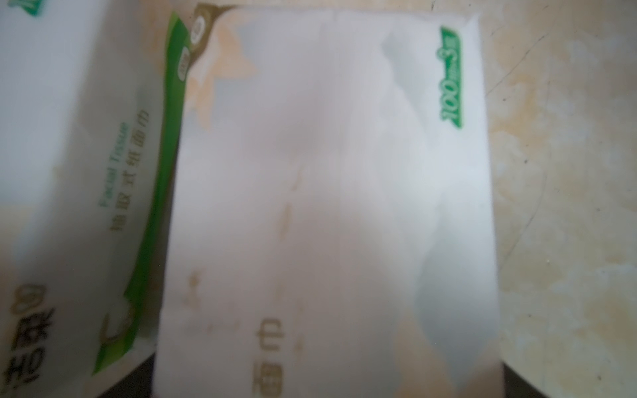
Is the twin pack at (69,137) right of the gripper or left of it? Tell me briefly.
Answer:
Left, that's it.
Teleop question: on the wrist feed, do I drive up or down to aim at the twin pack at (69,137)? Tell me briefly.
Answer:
Nudge it up.
